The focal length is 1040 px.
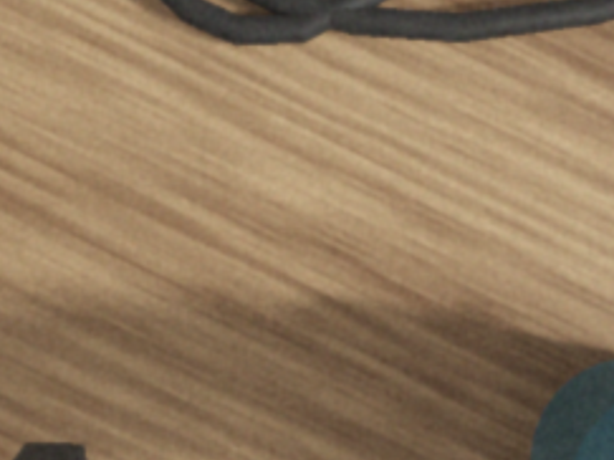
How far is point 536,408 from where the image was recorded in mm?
134

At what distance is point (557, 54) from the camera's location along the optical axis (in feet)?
0.44

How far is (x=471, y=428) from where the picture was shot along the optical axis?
134 millimetres

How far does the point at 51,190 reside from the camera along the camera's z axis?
13.6 centimetres

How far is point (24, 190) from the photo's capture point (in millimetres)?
136

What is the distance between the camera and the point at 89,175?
13.6cm

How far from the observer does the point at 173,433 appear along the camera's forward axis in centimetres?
13.5
